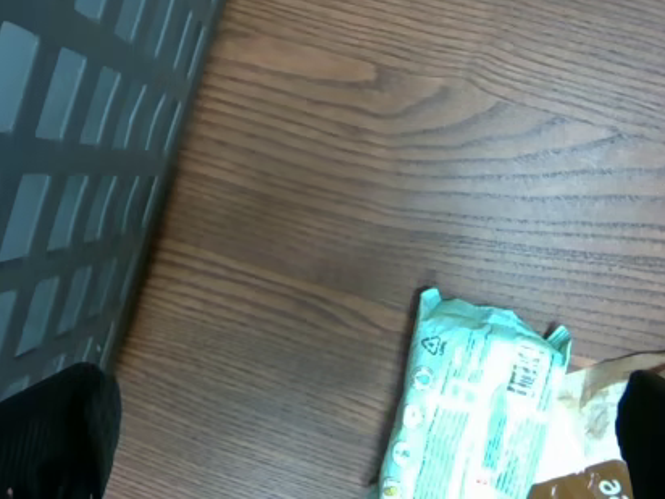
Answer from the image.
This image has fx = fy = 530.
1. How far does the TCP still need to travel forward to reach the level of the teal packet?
About 0.126 m
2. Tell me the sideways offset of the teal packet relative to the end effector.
0.062 m right
